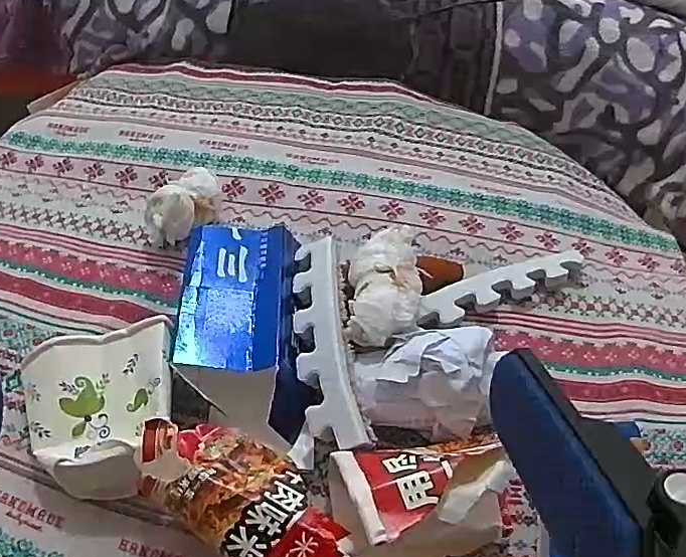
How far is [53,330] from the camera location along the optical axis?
339 mm

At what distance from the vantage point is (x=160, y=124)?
1.611 feet

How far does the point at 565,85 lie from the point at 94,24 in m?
0.499

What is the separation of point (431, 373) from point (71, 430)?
0.566 ft

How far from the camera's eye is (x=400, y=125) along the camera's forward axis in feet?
1.694

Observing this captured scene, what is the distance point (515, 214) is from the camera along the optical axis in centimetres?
43.7

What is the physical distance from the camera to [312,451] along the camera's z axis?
0.300 meters

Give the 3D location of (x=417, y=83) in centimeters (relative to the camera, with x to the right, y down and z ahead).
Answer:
(7.6, -18.5, 57.7)

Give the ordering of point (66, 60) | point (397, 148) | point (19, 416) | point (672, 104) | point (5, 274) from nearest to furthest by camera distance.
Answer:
1. point (19, 416)
2. point (5, 274)
3. point (397, 148)
4. point (672, 104)
5. point (66, 60)

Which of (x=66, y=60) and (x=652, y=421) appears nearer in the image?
(x=652, y=421)

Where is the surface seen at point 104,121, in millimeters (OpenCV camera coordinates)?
(-205, -134, 494)

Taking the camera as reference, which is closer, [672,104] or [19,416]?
[19,416]

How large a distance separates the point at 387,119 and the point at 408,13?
12.7 cm

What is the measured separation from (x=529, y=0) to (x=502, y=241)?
0.294 meters

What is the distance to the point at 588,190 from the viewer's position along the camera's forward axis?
19.48 inches

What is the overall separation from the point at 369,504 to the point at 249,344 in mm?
111

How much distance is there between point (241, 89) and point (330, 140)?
0.122m

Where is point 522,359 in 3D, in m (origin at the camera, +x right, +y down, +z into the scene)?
(0.035, 0.016, 0.117)

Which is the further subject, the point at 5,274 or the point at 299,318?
the point at 5,274

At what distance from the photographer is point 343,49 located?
1.881 feet

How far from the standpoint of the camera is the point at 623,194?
59.1 centimetres

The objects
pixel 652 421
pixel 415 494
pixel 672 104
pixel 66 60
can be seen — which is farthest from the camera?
pixel 66 60

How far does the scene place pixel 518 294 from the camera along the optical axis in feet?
1.240
